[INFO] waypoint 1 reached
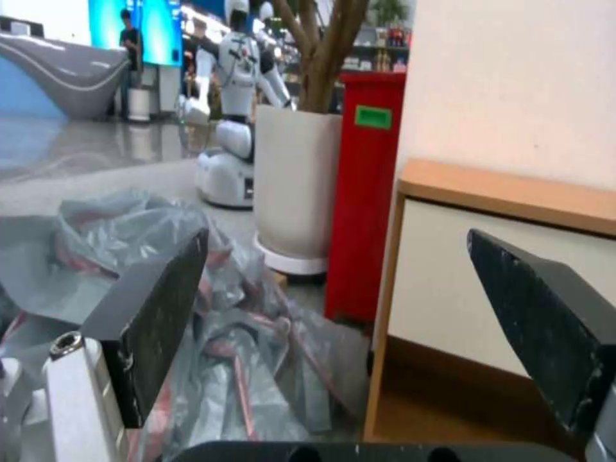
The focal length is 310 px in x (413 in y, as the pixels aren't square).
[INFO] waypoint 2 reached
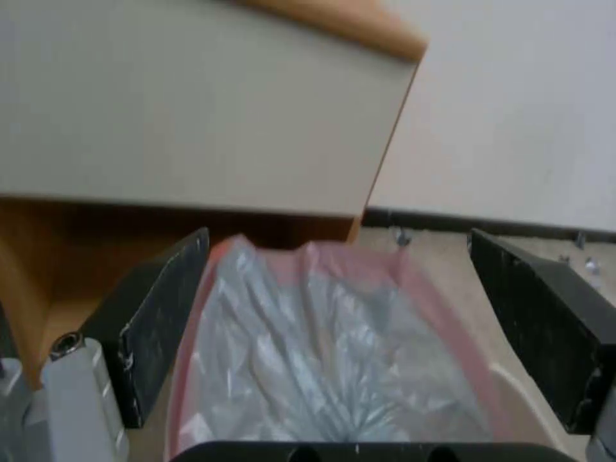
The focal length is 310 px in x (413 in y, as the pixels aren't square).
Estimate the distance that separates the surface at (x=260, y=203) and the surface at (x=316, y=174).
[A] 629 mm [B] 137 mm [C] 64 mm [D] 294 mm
[C] 64 mm

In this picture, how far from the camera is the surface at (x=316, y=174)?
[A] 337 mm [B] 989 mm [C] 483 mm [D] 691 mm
[A] 337 mm

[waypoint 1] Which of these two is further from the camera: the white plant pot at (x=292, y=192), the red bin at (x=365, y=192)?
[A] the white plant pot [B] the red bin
[A] the white plant pot

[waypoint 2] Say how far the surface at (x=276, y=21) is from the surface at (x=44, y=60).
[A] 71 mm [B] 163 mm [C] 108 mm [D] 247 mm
[B] 163 mm

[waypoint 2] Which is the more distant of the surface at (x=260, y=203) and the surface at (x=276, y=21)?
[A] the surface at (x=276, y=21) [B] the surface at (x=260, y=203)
[B] the surface at (x=260, y=203)

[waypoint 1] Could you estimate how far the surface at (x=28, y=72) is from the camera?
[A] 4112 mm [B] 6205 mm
[A] 4112 mm

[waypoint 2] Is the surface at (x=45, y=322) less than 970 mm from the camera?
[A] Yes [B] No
[A] Yes

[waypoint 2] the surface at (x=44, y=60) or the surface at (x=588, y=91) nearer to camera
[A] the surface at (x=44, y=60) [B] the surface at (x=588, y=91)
[A] the surface at (x=44, y=60)

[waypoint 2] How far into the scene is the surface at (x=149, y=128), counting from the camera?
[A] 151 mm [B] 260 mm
[B] 260 mm

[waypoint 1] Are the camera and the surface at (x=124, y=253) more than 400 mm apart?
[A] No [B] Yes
[B] Yes

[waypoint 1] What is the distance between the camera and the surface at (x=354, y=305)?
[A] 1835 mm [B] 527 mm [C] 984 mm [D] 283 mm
[C] 984 mm

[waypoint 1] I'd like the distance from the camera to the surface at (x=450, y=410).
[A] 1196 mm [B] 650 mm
[B] 650 mm

